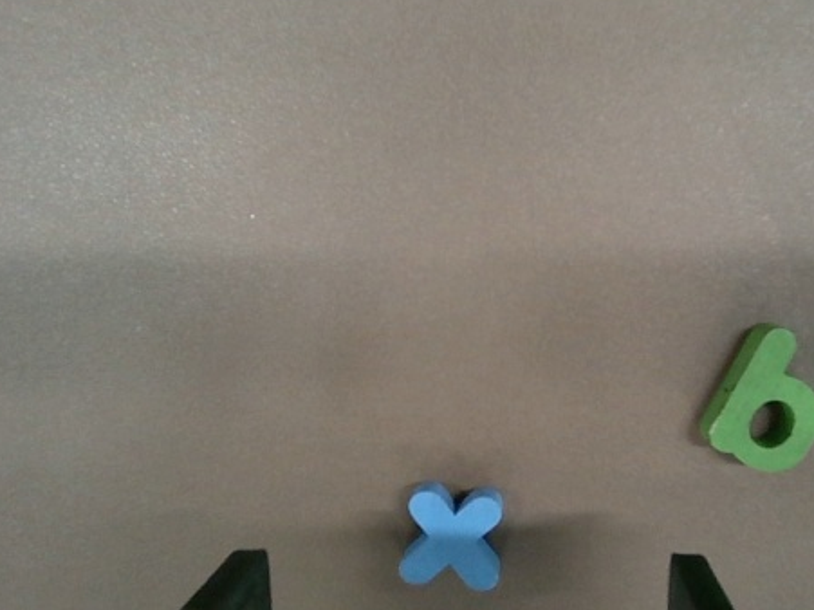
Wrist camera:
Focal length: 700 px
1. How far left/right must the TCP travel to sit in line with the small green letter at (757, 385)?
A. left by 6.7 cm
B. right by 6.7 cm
B
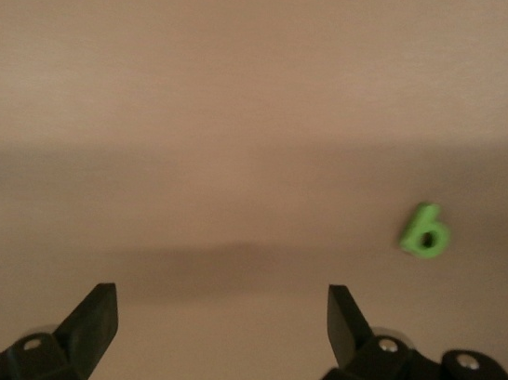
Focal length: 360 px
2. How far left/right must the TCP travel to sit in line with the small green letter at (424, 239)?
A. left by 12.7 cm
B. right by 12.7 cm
B
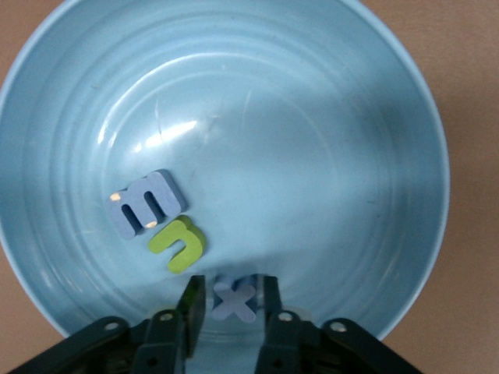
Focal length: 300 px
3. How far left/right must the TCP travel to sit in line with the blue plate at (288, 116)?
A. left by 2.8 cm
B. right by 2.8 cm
B
